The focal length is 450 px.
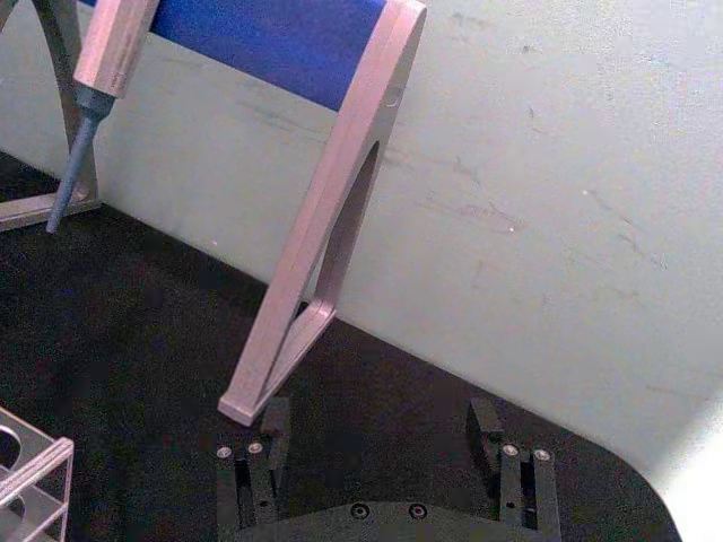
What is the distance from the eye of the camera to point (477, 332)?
420 mm

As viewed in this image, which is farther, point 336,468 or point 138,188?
point 138,188

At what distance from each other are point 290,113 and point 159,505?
1.049ft

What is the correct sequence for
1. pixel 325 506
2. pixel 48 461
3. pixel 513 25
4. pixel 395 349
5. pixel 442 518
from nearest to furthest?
1. pixel 442 518
2. pixel 48 461
3. pixel 325 506
4. pixel 513 25
5. pixel 395 349

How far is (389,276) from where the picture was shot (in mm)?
424

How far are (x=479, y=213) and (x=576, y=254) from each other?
0.088 meters

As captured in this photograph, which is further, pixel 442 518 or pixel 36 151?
pixel 36 151

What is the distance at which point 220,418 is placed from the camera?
0.295 meters

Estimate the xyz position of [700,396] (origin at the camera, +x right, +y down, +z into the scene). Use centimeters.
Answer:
(30.2, 11.1, 39.0)

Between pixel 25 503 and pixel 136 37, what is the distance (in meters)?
0.250

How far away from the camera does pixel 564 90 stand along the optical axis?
33.6cm

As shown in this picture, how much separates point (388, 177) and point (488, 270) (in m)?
0.122

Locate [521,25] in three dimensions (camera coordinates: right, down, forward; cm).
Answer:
(12.1, -18.3, 32.8)

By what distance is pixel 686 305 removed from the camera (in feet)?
1.205

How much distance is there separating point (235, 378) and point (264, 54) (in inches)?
8.08

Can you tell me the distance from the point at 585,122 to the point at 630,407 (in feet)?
0.856

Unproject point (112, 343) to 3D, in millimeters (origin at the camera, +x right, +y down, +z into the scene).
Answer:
(-177, 52, 317)

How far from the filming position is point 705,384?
385mm

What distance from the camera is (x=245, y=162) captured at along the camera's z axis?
43.0 cm

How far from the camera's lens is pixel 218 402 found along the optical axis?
0.305 metres

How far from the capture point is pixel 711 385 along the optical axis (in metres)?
0.384

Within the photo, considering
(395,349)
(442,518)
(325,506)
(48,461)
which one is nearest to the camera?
(442,518)
